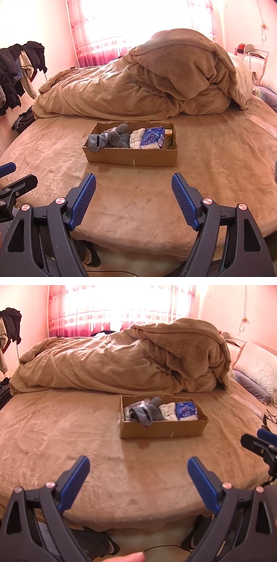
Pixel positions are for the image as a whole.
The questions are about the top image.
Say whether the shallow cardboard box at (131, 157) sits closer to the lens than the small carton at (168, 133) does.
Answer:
Yes
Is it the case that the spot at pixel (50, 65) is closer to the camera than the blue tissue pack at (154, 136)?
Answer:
No
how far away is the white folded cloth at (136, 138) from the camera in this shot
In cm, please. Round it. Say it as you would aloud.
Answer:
Thirty-six centimetres
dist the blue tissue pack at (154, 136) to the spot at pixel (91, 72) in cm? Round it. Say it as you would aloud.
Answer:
Seventy centimetres
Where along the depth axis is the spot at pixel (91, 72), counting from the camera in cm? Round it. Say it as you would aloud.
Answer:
Seventy-five centimetres
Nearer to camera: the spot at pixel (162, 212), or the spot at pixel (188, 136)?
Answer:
The spot at pixel (162, 212)
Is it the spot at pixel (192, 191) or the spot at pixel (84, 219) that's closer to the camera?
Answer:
The spot at pixel (192, 191)
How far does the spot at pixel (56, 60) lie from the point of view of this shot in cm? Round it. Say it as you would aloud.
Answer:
One hundred eighty-seven centimetres
